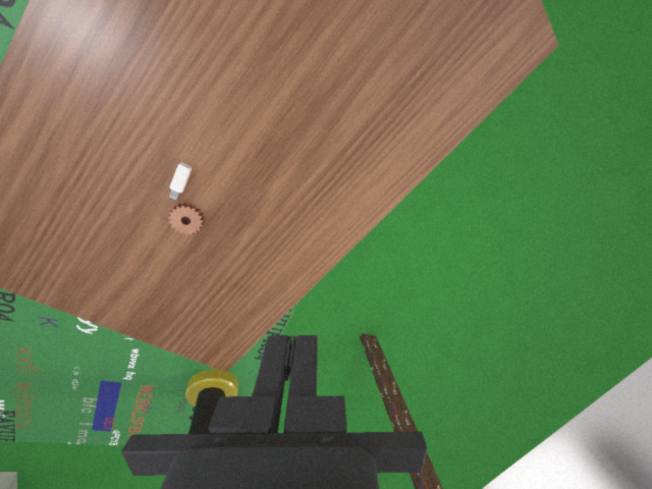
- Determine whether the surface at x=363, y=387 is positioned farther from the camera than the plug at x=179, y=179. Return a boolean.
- True
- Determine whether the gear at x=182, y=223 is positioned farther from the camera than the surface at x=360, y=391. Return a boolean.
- False
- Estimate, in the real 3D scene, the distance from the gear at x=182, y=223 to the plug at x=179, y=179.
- It's about 57 mm.
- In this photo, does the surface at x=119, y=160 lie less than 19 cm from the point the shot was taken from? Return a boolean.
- False
